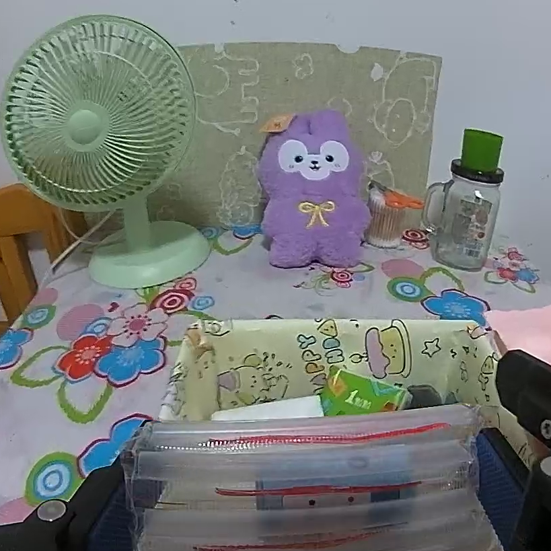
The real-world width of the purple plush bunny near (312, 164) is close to 11.9 cm.
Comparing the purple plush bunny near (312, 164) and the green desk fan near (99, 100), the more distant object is the purple plush bunny.
